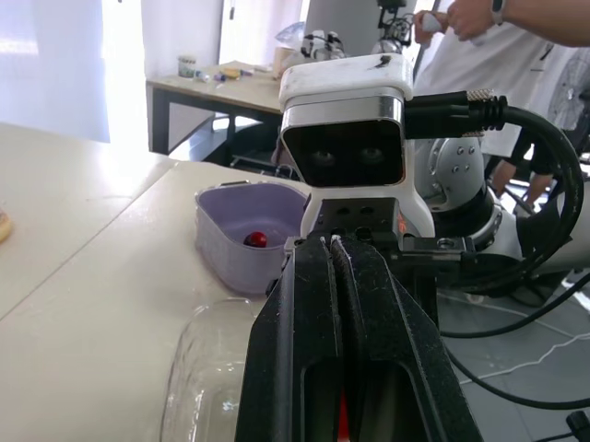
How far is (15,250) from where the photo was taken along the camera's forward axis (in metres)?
0.405

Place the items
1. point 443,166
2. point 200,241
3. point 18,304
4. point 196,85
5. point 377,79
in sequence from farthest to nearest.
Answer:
1. point 196,85
2. point 200,241
3. point 18,304
4. point 443,166
5. point 377,79

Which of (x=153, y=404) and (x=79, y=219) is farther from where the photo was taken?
(x=79, y=219)

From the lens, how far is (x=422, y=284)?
13.7 centimetres

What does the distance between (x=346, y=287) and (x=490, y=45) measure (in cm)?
108.6

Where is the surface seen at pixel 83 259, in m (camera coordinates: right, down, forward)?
(-0.244, 0.044, 0.413)

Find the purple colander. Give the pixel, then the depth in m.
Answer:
[221, 254], 0.391 m

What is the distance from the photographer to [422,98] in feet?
0.398

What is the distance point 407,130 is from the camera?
0.127 meters

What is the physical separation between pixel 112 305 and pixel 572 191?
1.246 feet

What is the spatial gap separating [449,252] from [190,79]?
139.2 cm

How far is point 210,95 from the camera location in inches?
47.56

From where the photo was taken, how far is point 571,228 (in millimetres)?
139

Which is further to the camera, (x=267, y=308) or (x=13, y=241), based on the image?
(x=13, y=241)

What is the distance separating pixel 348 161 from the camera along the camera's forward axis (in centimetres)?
13.8

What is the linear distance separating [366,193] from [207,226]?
0.283 metres

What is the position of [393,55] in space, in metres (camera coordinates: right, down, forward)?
(0.032, -0.055, 0.120)

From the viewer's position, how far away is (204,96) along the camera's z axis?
3.977ft
